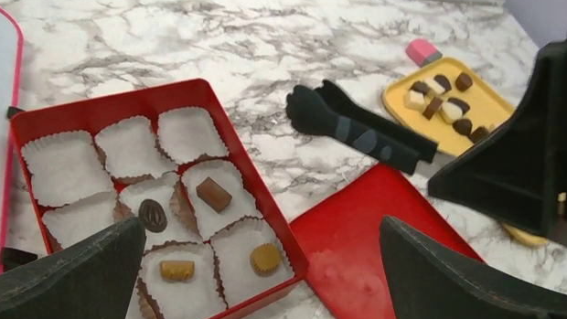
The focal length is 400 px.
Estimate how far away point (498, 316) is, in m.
0.070
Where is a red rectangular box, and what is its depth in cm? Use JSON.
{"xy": [91, 114], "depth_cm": 41.1}
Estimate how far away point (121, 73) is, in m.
0.498
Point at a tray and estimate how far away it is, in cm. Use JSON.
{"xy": [336, 228], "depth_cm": 45.7}
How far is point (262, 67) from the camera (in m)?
0.573
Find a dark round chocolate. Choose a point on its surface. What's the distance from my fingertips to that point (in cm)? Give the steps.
Where the fingertips would meet: at (260, 225), depth ~ 14.9 cm
Dark round chocolate: at (151, 210), depth ~ 39.6 cm
Ahead = object depth - fingertip depth = 39.6 - 14.9 = 24.7 cm
Right of the fingertips ~ -12.1 cm
Down from the fingertips ~ 1.7 cm
Total distance = sqrt(ahead**2 + right**2 + down**2) = sqrt(24.7**2 + (-12.1)**2 + 1.7**2) = 27.6 cm
